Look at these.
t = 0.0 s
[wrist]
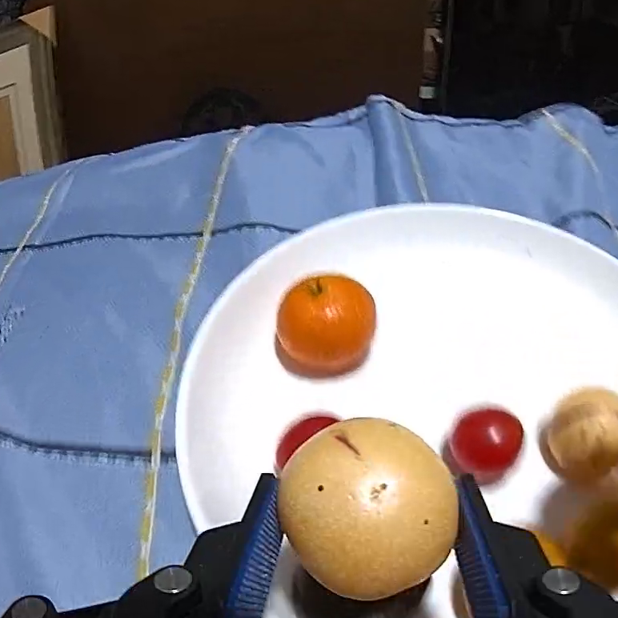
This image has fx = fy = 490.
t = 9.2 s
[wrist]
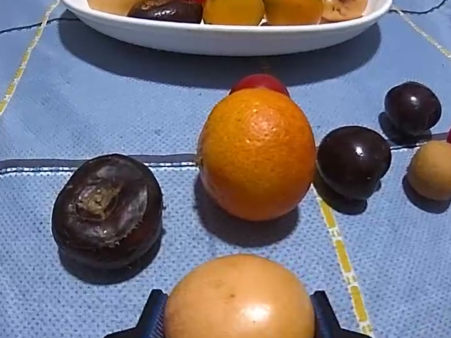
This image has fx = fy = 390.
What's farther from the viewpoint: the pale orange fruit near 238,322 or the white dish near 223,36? white dish
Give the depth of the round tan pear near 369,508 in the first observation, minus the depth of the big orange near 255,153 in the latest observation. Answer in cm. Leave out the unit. -2.3
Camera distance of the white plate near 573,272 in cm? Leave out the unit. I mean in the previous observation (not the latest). 26.3
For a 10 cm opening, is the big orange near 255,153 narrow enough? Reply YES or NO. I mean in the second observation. YES
